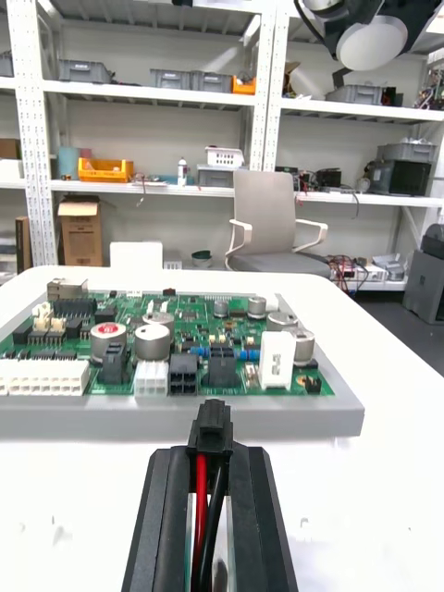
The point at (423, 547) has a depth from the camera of 10.1 inches.
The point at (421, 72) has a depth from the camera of 111.2 inches.
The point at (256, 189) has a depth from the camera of 86.0 inches.
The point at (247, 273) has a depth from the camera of 36.9 inches.
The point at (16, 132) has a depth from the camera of 102.9 inches.
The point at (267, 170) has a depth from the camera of 96.4 inches.
